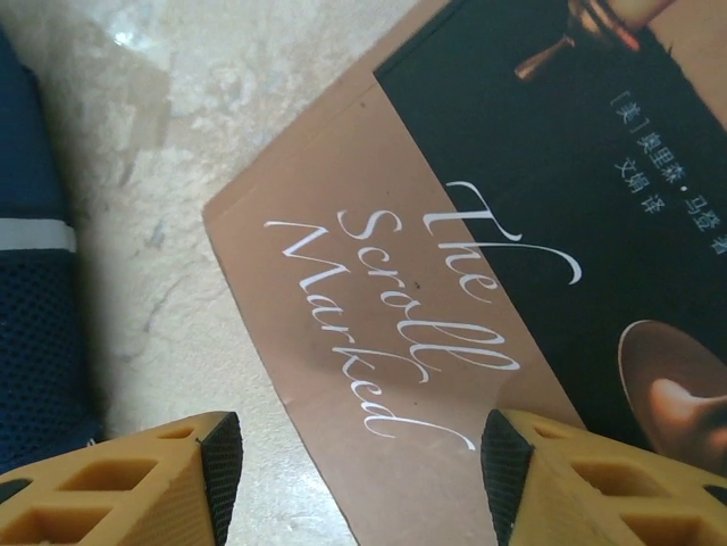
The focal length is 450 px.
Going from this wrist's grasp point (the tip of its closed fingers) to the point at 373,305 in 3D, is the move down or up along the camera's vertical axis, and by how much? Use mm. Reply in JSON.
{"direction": "up", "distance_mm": 27}

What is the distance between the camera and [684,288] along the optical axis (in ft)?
0.27

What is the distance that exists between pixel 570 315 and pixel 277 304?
77mm

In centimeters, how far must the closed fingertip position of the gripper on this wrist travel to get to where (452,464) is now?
2.7

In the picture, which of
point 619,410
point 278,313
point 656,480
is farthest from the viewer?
point 278,313

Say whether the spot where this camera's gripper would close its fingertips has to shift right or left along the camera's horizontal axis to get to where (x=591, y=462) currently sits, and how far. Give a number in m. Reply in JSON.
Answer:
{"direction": "right", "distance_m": 0.035}

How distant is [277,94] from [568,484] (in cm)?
11.4

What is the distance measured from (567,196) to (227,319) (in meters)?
0.10

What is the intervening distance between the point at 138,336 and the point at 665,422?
0.522 feet

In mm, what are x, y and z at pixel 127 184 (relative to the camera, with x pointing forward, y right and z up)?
(156, -84, 31)

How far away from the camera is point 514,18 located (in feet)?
0.30

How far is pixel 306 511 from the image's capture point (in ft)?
0.43

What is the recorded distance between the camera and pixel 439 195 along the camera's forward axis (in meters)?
0.10

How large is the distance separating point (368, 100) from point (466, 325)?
0.196 feet

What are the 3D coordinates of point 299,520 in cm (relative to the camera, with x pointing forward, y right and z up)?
(13.2, -2.0, -7.5)

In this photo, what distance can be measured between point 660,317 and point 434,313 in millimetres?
46

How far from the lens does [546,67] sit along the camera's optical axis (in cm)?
9.1

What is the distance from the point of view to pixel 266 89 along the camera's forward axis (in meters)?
0.12

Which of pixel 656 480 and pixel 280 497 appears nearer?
pixel 656 480

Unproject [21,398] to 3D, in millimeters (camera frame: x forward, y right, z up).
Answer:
(143, -112, -41)

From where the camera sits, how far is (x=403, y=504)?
0.11m

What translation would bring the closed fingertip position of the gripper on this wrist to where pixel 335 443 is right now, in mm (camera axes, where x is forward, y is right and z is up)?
(29, -9, -12)

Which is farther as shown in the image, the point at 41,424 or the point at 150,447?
the point at 41,424

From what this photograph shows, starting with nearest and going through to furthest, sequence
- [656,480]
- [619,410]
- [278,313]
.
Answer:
[656,480] < [619,410] < [278,313]

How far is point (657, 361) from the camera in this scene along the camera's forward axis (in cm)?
8.5

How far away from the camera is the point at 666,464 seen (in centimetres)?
6.8

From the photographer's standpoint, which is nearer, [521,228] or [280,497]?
[521,228]
